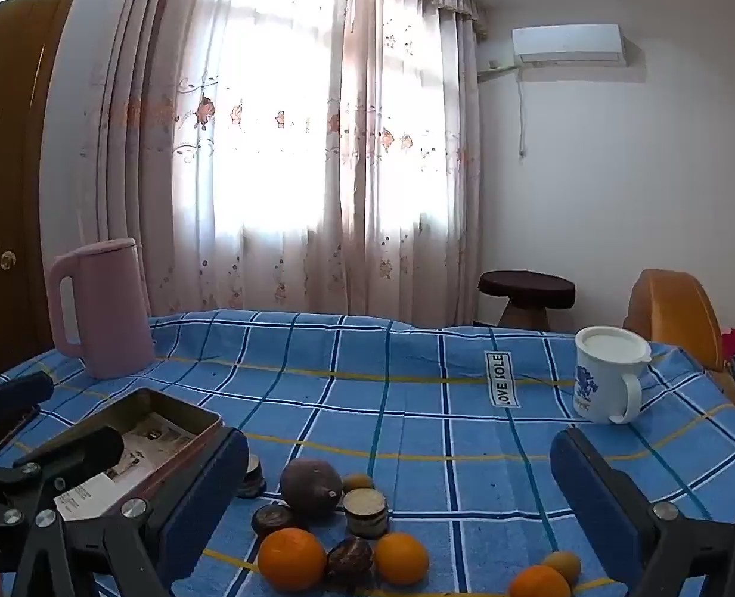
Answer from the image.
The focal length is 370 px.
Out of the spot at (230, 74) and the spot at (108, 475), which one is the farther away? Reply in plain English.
My answer is the spot at (230, 74).
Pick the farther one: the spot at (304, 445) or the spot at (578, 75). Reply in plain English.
The spot at (578, 75) is further away.
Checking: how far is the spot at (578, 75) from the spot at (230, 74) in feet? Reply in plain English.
Approximately 7 feet.
